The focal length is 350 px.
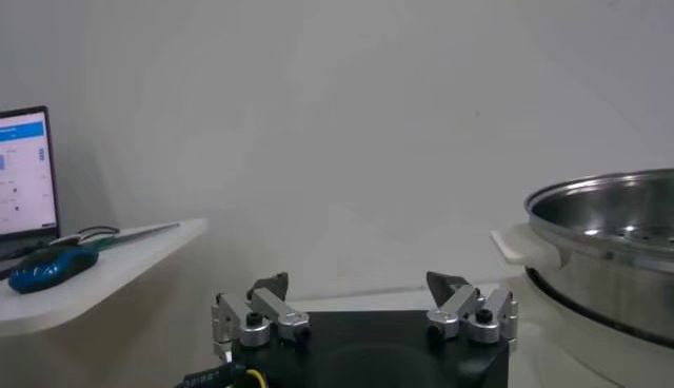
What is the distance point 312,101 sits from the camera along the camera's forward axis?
0.631 meters

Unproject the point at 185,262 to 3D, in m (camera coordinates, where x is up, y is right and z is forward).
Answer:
(-0.135, -0.324, 0.722)

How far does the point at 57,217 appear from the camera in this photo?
637mm

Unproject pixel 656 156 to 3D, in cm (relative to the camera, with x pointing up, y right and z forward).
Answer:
(7.0, 54.5, 59.0)

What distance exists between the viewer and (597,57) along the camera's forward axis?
0.570 meters

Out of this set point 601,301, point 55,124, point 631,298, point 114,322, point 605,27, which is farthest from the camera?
point 114,322

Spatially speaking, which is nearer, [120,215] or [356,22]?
[356,22]

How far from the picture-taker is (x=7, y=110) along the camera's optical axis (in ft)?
2.257

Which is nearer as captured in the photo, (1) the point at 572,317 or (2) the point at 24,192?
(1) the point at 572,317

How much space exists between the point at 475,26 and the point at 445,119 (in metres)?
0.158

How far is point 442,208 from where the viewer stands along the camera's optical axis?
2.134 feet

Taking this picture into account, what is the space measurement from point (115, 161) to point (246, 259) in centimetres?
32.8

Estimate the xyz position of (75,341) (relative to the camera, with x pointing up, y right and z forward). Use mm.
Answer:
(-330, -610, 788)

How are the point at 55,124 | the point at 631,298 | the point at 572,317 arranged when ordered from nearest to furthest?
the point at 631,298
the point at 572,317
the point at 55,124

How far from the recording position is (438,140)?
0.624 metres

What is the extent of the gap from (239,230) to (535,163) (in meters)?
0.573

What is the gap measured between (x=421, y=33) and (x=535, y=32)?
187mm

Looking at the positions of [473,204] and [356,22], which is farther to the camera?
[473,204]

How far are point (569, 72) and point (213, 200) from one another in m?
0.685

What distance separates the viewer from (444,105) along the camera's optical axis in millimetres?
611

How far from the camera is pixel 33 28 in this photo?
65.0 centimetres

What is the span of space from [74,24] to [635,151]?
1.040 m

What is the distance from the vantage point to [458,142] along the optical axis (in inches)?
24.49
